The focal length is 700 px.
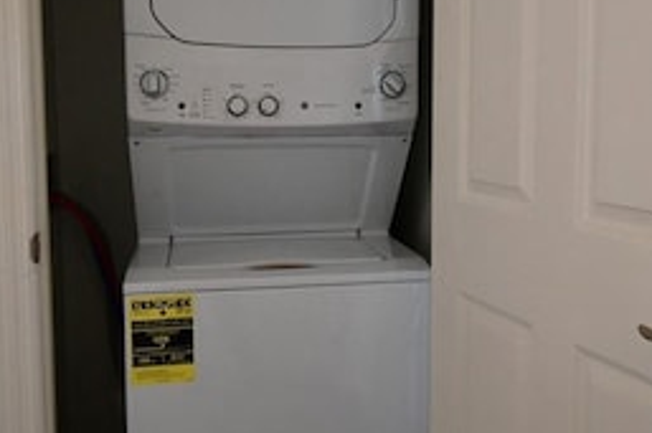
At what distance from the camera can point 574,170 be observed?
99 centimetres

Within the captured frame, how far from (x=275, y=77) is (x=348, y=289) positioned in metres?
0.53

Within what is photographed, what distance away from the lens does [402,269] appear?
163 centimetres

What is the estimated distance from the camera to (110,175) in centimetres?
228

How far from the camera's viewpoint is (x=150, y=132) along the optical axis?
1.65 m

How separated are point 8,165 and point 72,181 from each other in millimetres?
943

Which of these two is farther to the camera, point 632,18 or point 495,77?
point 495,77

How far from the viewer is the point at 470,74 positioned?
1238mm

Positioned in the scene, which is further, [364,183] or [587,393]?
[364,183]

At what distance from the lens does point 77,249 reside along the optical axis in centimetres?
228

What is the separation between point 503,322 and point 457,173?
0.95ft

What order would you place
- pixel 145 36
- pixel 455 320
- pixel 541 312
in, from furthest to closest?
pixel 145 36, pixel 455 320, pixel 541 312

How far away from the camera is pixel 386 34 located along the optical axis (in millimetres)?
1678

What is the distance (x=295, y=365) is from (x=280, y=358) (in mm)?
39

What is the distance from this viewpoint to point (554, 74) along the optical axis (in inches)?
40.0

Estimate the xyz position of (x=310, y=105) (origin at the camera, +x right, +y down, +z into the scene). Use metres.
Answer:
(-0.03, -0.27, 1.66)

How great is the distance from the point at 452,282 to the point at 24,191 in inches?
32.9

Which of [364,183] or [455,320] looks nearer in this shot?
[455,320]

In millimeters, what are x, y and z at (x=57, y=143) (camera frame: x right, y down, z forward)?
(-842, -237, 2208)

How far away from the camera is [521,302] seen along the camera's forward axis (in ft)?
3.73

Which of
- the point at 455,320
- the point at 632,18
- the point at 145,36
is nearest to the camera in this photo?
the point at 632,18

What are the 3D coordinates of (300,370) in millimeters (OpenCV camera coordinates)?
(-54, 343, 1589)

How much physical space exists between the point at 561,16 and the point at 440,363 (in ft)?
2.40
